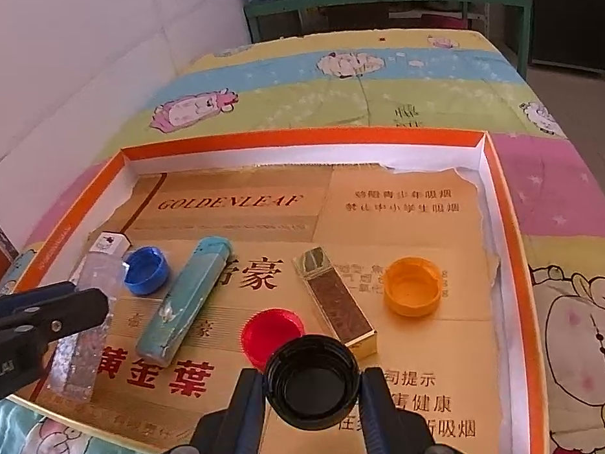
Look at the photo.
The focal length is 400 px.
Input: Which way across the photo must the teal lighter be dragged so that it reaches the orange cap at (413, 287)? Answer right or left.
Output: Right.
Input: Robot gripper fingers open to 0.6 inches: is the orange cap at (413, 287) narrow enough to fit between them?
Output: No.
